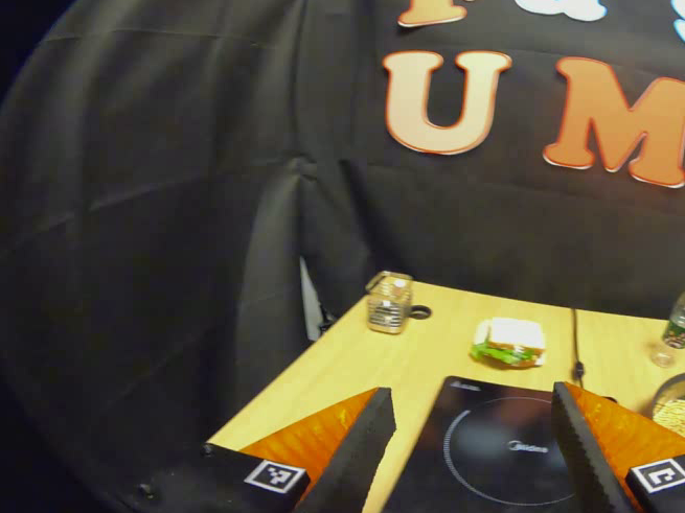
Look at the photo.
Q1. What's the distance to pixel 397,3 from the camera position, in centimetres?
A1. approximately 58.6 cm

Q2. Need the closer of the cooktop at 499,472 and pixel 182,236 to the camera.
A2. the cooktop at 499,472

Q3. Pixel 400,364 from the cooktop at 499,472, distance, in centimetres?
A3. approximately 26.1 cm

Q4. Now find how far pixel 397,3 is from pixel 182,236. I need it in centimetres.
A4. approximately 75.5 cm

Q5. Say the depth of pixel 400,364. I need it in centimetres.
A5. approximately 49.5 cm

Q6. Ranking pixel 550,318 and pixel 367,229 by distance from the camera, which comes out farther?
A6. pixel 367,229

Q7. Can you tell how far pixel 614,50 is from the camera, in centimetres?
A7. approximately 37.8 cm

